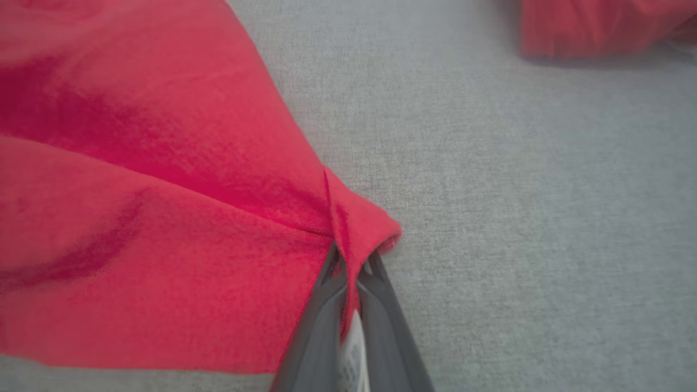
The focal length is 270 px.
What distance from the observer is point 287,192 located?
0.333ft

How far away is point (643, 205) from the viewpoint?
0.10 meters

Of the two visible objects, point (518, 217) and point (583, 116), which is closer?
point (518, 217)

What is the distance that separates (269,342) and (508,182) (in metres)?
0.11

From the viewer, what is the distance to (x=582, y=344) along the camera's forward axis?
8.6 centimetres

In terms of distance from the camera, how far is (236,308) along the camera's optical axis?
0.09 m

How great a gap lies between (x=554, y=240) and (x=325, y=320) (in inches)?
3.58

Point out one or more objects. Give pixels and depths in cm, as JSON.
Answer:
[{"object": "red cloth", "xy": [164, 217], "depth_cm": 9.7}]

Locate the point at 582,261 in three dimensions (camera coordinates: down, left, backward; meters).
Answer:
(0.016, -0.086, -0.096)

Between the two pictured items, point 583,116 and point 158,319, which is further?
point 583,116

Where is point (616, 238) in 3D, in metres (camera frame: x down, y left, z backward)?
(0.008, -0.103, -0.099)

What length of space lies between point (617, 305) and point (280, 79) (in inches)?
6.67

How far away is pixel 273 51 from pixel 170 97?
6.3 centimetres

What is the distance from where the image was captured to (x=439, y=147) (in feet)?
0.38

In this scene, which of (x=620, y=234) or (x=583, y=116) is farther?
(x=583, y=116)

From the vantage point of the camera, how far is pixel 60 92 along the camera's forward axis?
11.0 cm

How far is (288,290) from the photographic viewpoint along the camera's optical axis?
9.1cm

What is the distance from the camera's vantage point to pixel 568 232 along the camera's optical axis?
0.329ft
